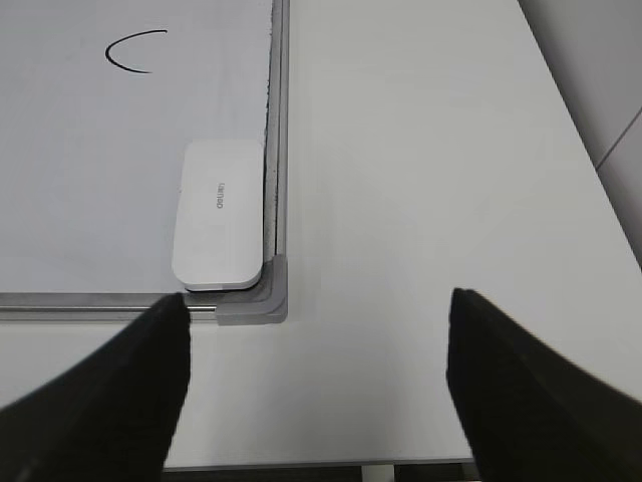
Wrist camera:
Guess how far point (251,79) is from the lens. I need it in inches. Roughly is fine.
19 inches.
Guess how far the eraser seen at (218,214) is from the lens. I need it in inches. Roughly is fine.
14 inches.
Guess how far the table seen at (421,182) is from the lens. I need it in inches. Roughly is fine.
17 inches.
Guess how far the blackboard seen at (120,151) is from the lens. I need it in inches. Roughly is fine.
16 inches.
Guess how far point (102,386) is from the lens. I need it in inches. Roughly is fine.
3 inches.
